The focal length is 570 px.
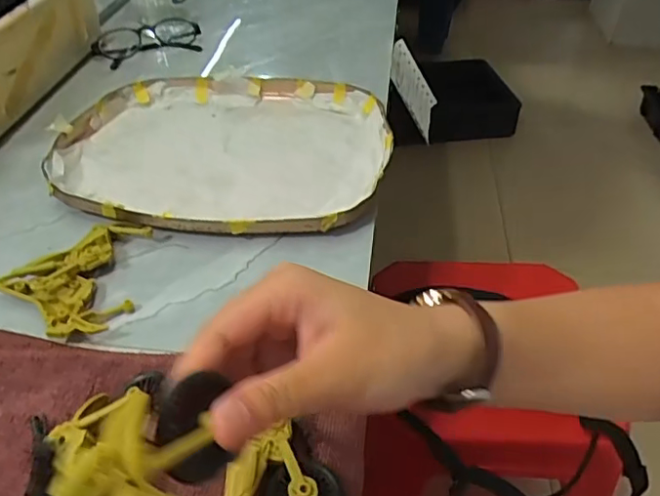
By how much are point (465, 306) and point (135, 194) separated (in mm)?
318

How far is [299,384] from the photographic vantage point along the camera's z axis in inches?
8.23

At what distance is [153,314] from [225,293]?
5.0cm

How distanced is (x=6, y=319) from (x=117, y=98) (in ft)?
0.921

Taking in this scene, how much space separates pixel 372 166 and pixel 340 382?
328 mm

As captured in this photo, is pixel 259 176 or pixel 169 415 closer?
pixel 169 415

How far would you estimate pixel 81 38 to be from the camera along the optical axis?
0.650m

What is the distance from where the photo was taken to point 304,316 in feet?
0.757

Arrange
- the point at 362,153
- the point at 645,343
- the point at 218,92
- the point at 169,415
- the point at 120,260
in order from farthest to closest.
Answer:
1. the point at 218,92
2. the point at 362,153
3. the point at 120,260
4. the point at 645,343
5. the point at 169,415

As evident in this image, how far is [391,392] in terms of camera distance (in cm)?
22.9

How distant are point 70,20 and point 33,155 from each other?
0.644ft

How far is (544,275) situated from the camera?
33.69 inches

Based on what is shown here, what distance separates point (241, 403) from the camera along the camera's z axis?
19.8 centimetres

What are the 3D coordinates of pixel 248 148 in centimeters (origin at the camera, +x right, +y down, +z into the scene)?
(-7.6, -9.3, 53.3)

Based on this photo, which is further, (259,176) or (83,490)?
(259,176)

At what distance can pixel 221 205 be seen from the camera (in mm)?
476

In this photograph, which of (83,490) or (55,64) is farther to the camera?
(55,64)

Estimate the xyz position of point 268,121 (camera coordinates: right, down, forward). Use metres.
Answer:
(-0.062, -0.126, 0.567)

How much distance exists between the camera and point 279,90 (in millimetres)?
600

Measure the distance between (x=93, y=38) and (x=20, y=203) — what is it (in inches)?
11.34

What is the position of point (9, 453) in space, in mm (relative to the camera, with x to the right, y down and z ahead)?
(-172, 110, 305)

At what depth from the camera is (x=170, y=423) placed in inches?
7.77

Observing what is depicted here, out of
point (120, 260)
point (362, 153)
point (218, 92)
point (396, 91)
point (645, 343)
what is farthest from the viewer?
point (396, 91)
